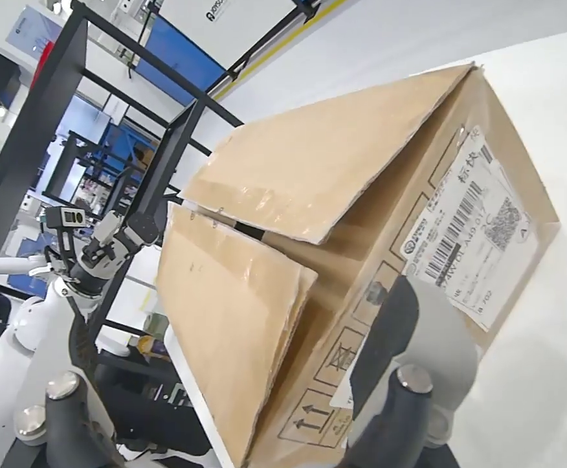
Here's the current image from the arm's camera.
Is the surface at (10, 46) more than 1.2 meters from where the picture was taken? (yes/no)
yes
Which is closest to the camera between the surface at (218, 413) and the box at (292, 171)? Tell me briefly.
Pretty sure it's the surface at (218, 413).
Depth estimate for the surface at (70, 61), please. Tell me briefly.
It's about 0.710 meters away.
